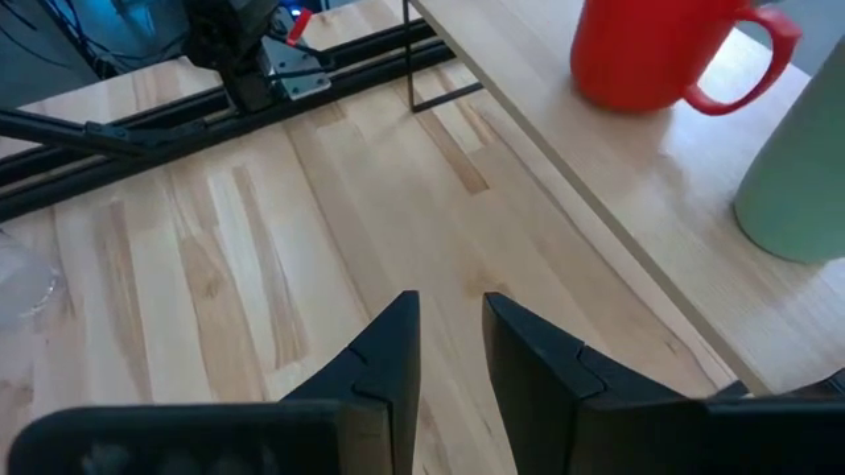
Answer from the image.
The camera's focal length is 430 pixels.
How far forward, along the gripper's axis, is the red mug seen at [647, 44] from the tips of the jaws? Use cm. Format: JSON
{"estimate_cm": 17.5}
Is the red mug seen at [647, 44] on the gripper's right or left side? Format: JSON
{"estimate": "right"}
